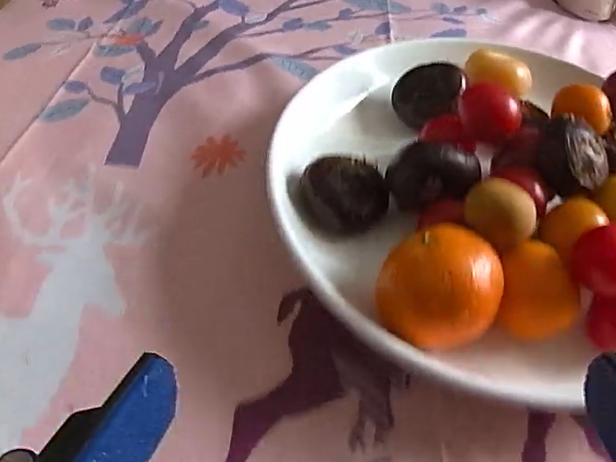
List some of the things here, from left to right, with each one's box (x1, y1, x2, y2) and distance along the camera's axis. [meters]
1. orange fruit: [375, 224, 504, 350], 0.166 m
2. red cherry tomato: [419, 113, 476, 153], 0.264 m
3. red cherry tomato: [459, 82, 522, 144], 0.255 m
4. red cherry tomato: [491, 166, 547, 219], 0.218 m
5. orange fruit: [496, 240, 581, 341], 0.184 m
6. orange fruit: [538, 196, 608, 265], 0.204 m
7. orange fruit: [551, 84, 613, 134], 0.266 m

